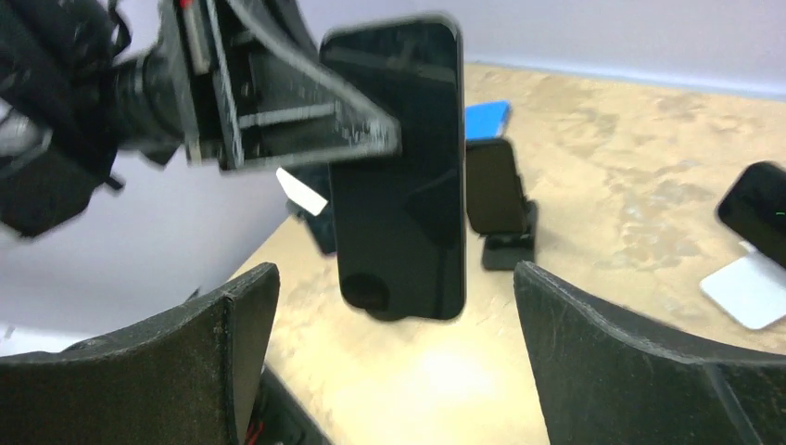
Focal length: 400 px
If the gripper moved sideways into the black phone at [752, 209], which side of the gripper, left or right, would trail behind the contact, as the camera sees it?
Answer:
left
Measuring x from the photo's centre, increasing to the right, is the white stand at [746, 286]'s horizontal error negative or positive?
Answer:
positive
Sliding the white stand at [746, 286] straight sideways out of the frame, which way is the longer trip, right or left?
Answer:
left
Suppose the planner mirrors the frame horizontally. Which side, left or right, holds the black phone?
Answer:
left
